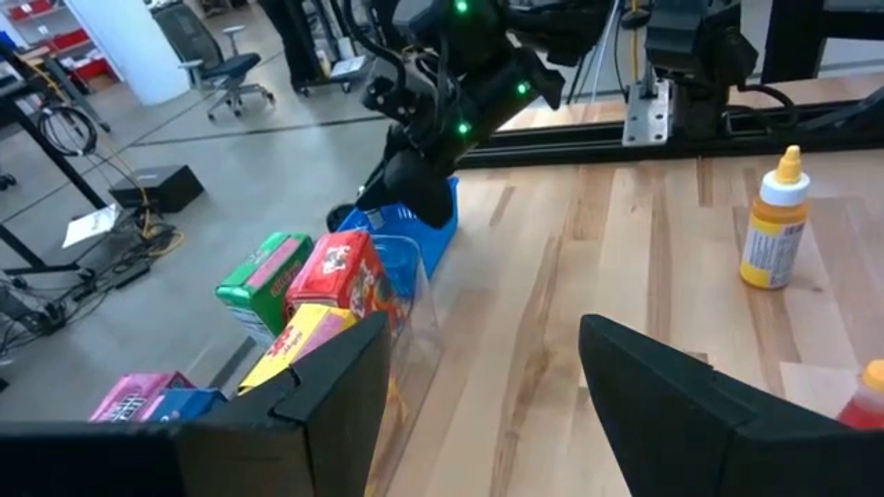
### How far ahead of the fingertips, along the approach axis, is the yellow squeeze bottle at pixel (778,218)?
Looks like 212 mm.

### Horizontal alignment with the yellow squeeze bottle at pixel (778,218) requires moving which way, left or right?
The yellow squeeze bottle at pixel (778,218)? right.

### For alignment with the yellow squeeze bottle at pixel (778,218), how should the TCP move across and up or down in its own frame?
Go 228 mm to the right and 30 mm down.

